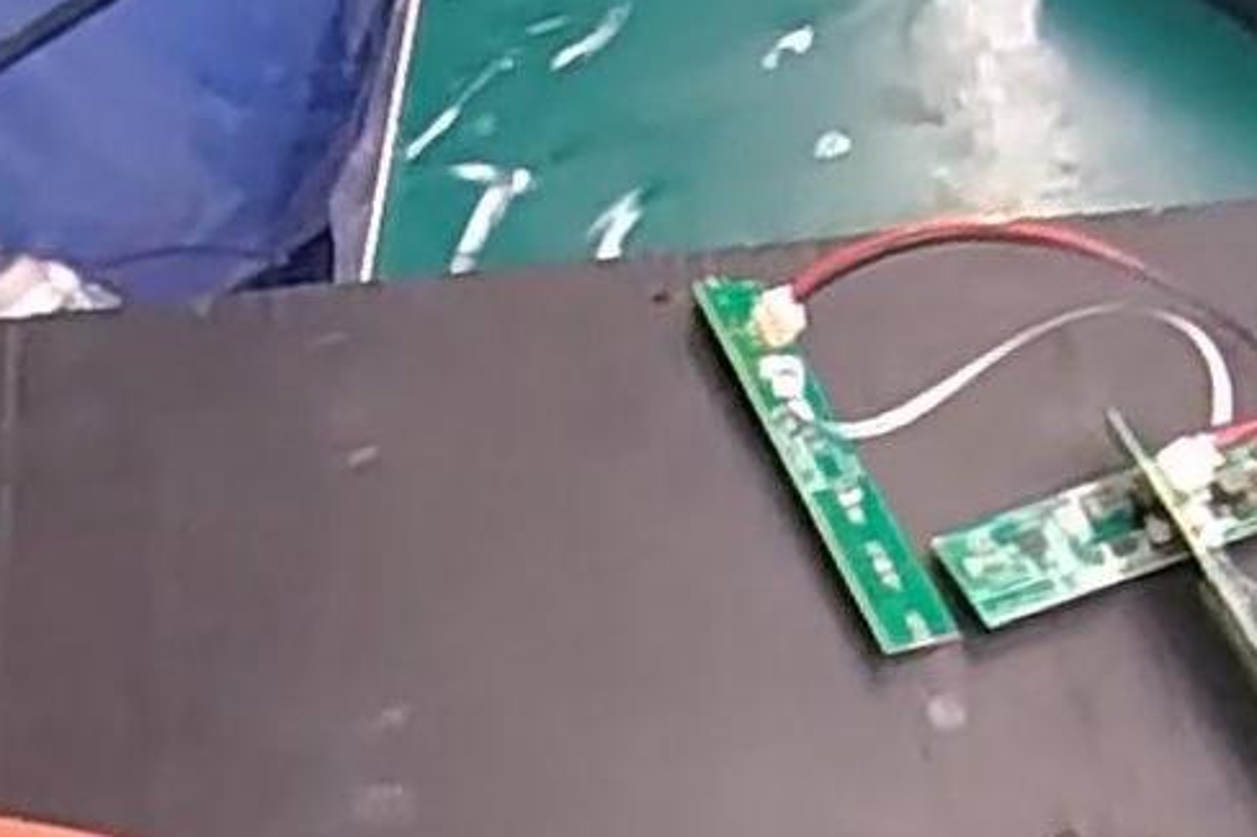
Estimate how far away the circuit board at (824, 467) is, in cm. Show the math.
Opposite edges: (722, 277), (926, 652)
True size: about 7.9 cm
Size in pixels = sqrt((926 - 722)^2 + (652 - 277)^2) = 427 px
Focal length: about 2000 px
Distance from the camera = focal length * true size / size in pixels = 2000 * 7.9 / 427 = 37.0 cm
